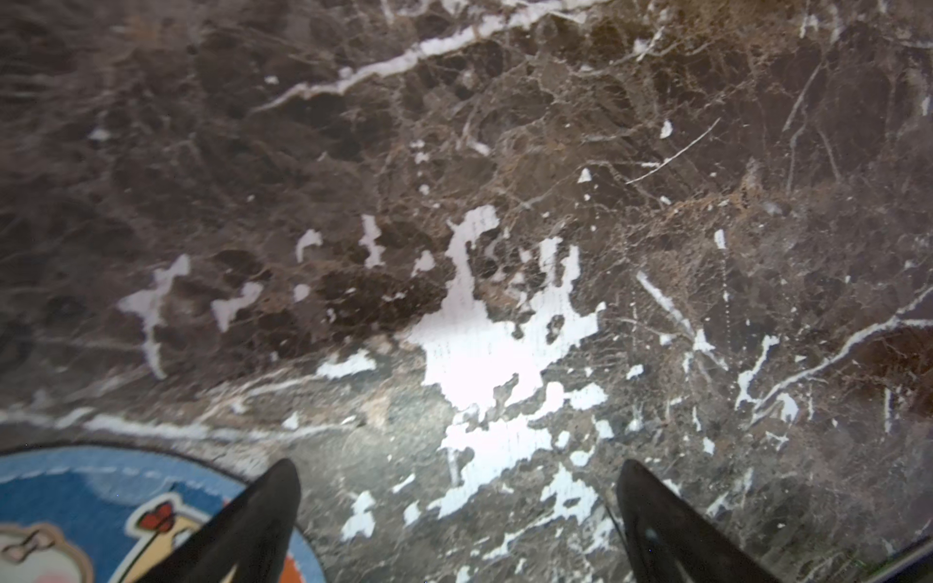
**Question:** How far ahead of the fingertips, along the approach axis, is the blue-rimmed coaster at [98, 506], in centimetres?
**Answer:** 1.2 centimetres

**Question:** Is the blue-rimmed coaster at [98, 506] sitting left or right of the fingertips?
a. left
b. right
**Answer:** a

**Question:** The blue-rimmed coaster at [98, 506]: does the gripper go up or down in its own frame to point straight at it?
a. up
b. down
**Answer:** b

